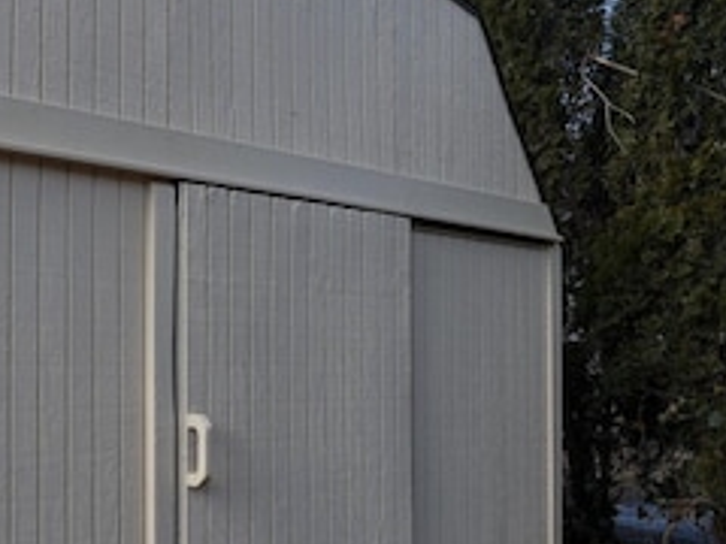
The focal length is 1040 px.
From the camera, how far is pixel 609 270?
755 centimetres

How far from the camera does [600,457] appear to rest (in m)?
7.87

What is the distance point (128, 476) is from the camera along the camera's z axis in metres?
3.50

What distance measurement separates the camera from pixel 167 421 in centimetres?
362

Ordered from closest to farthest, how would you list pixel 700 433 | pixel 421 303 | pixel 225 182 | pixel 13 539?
1. pixel 13 539
2. pixel 225 182
3. pixel 421 303
4. pixel 700 433

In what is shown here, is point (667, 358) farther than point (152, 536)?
Yes

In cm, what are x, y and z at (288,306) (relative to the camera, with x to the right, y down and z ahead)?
(-30, 14, 418)

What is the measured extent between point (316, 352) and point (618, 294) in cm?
371

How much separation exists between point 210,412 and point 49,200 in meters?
0.98

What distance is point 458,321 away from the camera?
5.44m

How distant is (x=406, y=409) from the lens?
15.9 ft

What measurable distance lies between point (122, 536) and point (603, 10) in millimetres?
6452

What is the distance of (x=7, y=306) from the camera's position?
3.17 m

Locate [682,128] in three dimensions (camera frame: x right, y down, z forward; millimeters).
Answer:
(2079, -940, 7820)

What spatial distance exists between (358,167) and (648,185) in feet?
11.5

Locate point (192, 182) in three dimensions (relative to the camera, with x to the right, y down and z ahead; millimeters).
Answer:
(-629, -327, 3811)

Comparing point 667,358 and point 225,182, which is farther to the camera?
point 667,358

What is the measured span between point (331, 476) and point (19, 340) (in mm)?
1595

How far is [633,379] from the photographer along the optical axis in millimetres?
7397

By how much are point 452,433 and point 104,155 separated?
8.38 feet

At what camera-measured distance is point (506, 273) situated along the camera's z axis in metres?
5.90

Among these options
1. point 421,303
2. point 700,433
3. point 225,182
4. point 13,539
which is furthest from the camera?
point 700,433

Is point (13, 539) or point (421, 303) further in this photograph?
point (421, 303)
